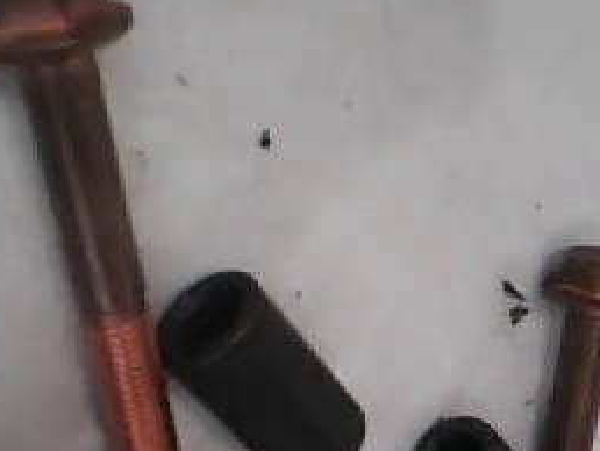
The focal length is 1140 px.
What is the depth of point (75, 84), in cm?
13.8
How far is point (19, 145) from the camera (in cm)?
14.9
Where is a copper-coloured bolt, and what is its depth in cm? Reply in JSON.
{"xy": [594, 280], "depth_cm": 21.4}
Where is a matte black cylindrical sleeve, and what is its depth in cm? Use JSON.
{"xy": [231, 347], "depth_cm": 15.8}
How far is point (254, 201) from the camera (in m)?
0.174
